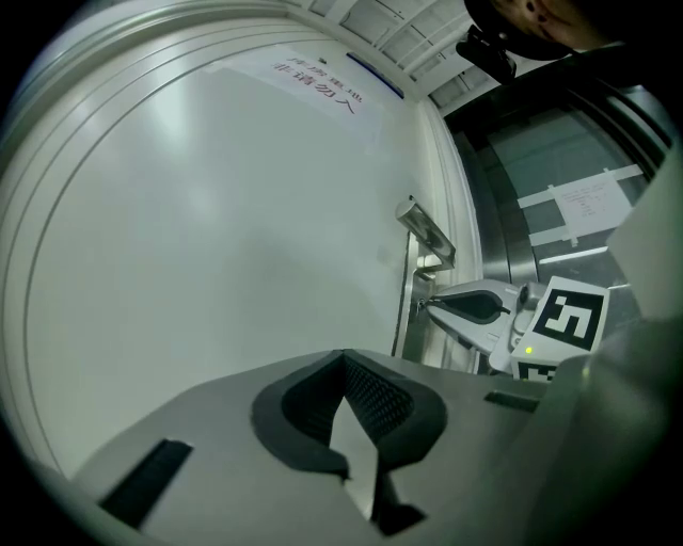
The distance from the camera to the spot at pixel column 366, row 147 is 23 cm.
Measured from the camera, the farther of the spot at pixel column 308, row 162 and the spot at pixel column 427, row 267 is the spot at pixel column 427, row 267.
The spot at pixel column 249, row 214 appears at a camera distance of 13 cm.
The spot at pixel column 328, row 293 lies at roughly 16 cm from the camera.
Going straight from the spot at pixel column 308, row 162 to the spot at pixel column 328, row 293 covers 15 cm.
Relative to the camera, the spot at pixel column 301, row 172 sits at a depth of 16 cm.
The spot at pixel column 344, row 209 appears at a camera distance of 19 cm.
